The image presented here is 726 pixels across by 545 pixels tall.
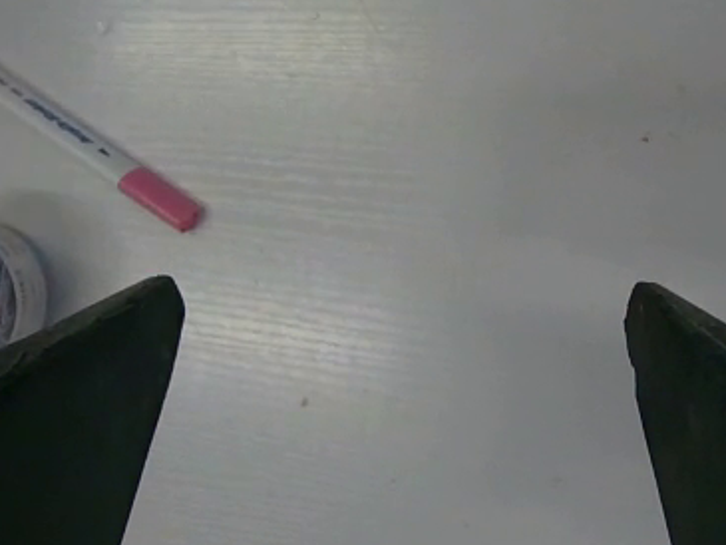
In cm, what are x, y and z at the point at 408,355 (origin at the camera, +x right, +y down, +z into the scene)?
(1.8, 3.1, 30.5)

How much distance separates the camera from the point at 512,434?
11.83 inches

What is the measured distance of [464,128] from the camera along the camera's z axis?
28.7cm

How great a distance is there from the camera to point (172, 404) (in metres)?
0.331

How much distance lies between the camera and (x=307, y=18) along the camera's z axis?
29.4cm

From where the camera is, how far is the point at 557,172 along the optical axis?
281 mm

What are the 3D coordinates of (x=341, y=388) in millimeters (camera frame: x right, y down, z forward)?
(-8, 45, 313)

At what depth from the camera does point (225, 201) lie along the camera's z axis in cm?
31.2

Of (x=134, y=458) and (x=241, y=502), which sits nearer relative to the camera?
(x=134, y=458)

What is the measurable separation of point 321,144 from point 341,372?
0.293ft

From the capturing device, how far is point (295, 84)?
299 millimetres

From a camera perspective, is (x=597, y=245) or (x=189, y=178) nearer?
(x=597, y=245)

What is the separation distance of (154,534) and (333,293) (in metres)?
0.129

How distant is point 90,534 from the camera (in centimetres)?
12.0

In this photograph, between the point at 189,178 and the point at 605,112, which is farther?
the point at 189,178

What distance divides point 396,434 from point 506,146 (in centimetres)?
11.9

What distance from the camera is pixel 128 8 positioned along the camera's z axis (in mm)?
310

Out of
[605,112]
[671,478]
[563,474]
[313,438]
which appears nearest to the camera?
[671,478]

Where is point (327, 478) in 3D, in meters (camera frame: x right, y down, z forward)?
(-0.014, 0.081, 0.320)

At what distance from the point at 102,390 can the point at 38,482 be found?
20mm

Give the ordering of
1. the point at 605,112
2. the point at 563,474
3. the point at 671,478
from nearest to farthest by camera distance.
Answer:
1. the point at 671,478
2. the point at 605,112
3. the point at 563,474

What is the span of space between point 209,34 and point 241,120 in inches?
1.40

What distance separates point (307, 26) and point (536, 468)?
189 mm
